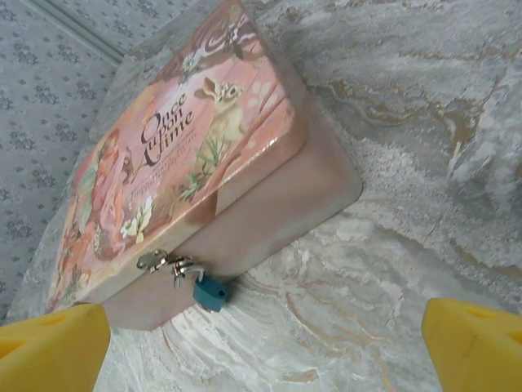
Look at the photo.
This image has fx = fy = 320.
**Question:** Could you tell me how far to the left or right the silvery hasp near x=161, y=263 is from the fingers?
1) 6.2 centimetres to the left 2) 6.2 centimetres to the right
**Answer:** 1

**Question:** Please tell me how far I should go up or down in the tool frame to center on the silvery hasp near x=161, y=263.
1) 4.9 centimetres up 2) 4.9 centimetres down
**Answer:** 2

